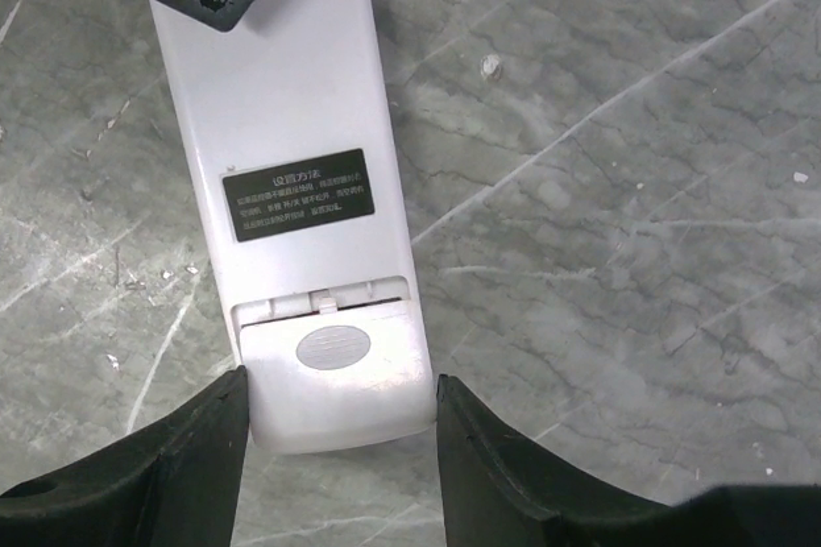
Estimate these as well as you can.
The dark label at (306, 194): how wide (centimeters)? Number only.
=> 1.6
Okay, and how long is the dark label at (306, 194) (centimeters)? Number only.
=> 3.6
How far away does the dark label at (306, 194) sit from the point where this was shot (centimeters)? Number only.
=> 14.6
